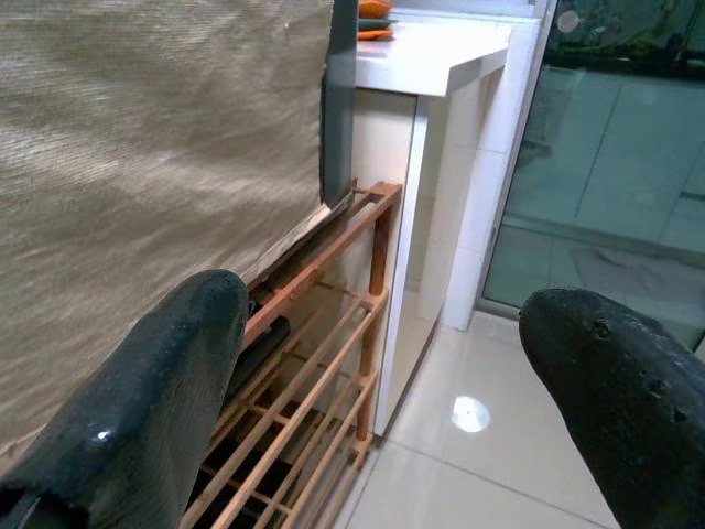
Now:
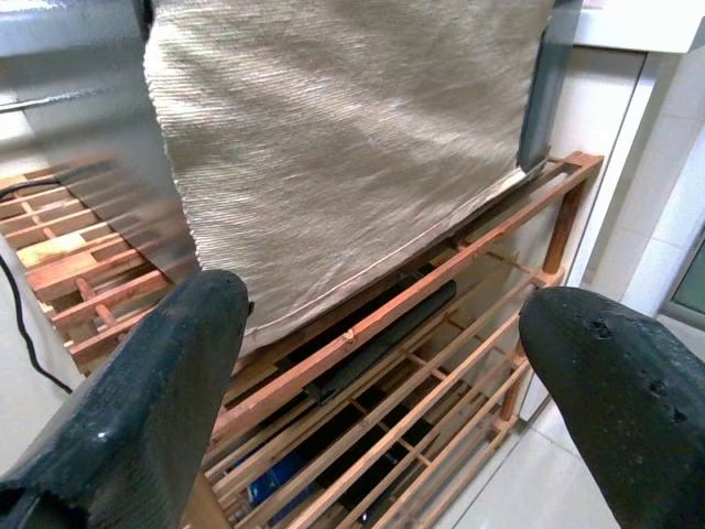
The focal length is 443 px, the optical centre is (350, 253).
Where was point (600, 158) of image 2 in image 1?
[399, 186]
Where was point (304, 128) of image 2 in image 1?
[38, 195]
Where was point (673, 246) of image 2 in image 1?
[474, 251]
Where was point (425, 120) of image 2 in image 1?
[206, 171]
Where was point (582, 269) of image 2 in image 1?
[401, 286]
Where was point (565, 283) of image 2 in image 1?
[391, 302]
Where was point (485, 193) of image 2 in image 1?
[292, 233]
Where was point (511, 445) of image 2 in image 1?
[372, 462]
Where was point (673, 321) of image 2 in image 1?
[487, 315]
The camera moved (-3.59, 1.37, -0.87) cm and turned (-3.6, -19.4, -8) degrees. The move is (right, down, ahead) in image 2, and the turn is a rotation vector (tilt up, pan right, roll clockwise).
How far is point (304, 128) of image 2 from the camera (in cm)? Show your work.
Match in image 1: (38, 195)
Lens distortion: small
Corrected for the turn = (38, 195) rotated by (3.6, 19.4, 8) degrees = (233, 150)
Parallax in x = 233 − 304 = -71 px
Pixels from centre = 233 − 350 = -117 px
Depth = (focal length × move right − pixels from centre × move ahead) ÷ parallax = (443 × (-3.59) − (-117) × (-0.87)) ÷ (-71) = (-1590.37 − 101.79) ÷ (-71) = -1692.16 ÷ (-71) = 23.8 cm
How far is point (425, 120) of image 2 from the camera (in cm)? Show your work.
Match in image 1: (206, 171)
Lens distortion: small
Corrected for the turn = (206, 171) rotated by (3.6, 19.4, 8) degrees = (374, 138)
Parallax in x = 374 − 425 = -51 px
Pixels from centre = 374 − 350 = 24 px
Depth = (focal length × move right − pixels from centre × move ahead) ÷ parallax = (443 × (-3.59) − 24 × (-0.87)) ÷ (-51) = (-1590.37 − (-20.88)) ÷ (-51) = -1569.49 ÷ (-51) = 30.8 cm
